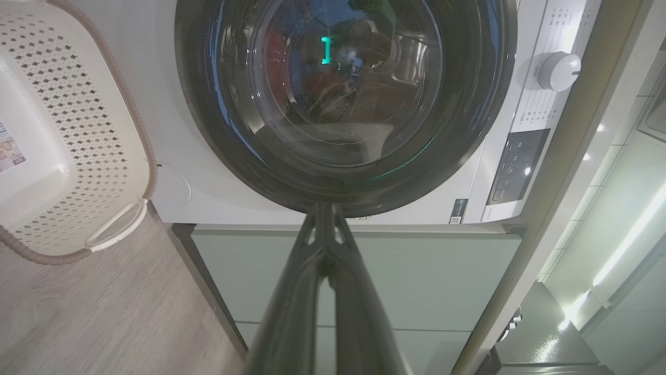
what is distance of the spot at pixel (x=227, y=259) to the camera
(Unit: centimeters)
Roughly 66.6 centimeters.
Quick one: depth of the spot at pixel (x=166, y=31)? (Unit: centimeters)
The depth is 38.7 centimeters.
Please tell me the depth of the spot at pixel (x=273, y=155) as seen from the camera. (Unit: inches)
Its depth is about 17.9 inches.
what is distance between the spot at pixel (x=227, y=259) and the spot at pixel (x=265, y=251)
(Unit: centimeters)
11.6 centimeters or so.
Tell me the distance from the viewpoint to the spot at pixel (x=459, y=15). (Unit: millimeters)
The spot at pixel (x=459, y=15) sits about 334 millimeters away.
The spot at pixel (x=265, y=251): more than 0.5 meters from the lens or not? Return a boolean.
True
